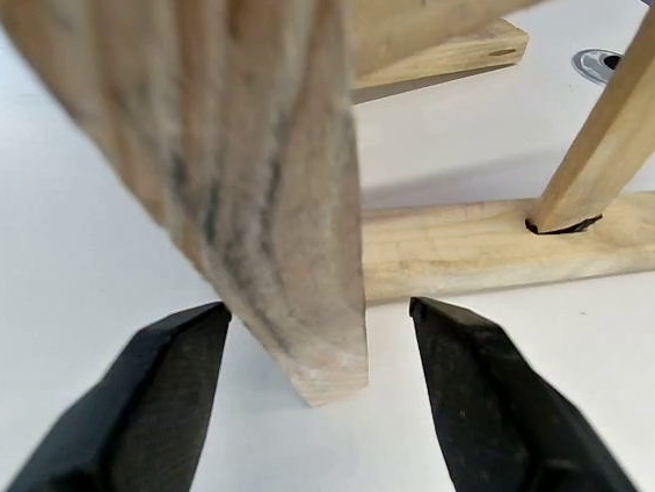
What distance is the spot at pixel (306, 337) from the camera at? Estimated at 3.7 inches.
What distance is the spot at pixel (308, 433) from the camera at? Estimated at 5.1 inches.
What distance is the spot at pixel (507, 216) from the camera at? Estimated at 7.1 inches.
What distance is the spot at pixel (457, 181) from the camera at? Estimated at 8.9 inches.
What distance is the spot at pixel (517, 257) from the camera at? Estimated at 6.6 inches.
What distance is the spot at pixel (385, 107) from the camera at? Estimated at 10.7 inches.
